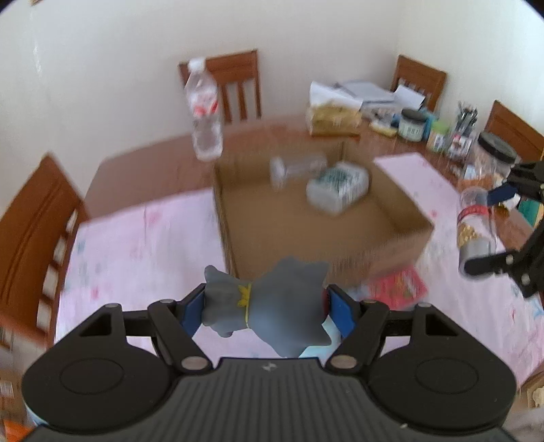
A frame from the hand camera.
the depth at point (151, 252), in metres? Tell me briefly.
In this image, the depth of point (151, 252) is roughly 0.355 m.
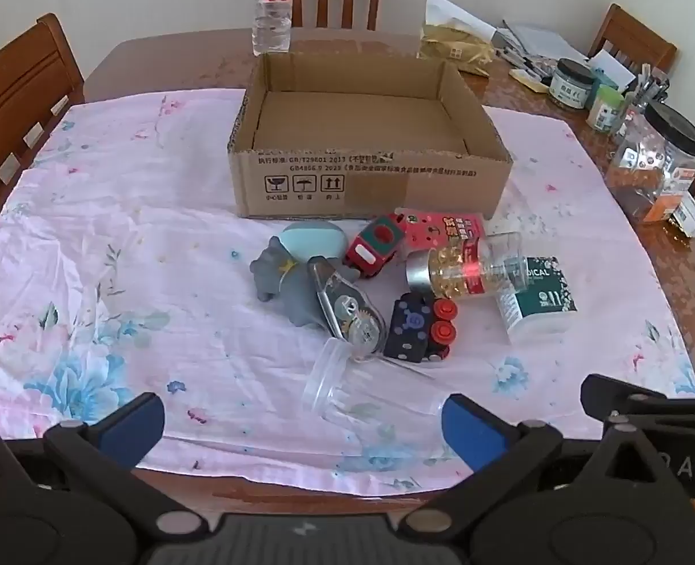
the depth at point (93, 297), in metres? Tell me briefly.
In this image, the depth of point (93, 297) is roughly 0.312 m.
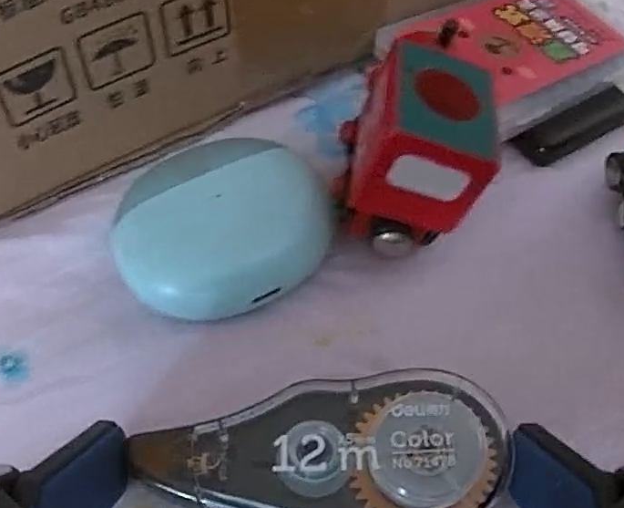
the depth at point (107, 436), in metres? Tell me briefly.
In this image, the depth of point (107, 436) is roughly 0.134 m.
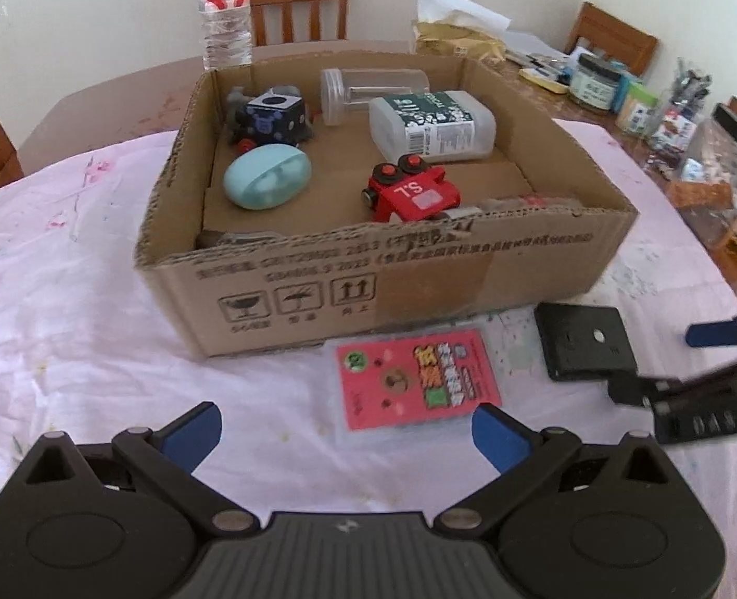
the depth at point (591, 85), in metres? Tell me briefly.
In this image, the depth of point (591, 85) is roughly 0.431 m.
